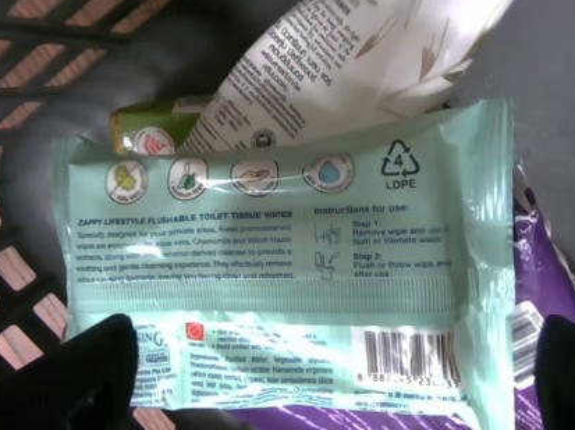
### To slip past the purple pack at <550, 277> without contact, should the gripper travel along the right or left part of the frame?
left

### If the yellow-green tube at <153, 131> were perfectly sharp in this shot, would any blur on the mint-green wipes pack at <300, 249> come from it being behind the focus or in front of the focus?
in front of the focus

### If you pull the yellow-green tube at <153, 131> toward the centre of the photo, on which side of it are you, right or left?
right

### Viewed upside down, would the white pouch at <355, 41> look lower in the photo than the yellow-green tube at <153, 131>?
yes

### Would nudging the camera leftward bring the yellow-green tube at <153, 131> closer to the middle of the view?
yes

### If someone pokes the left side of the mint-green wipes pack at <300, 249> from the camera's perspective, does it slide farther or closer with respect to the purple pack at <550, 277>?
closer

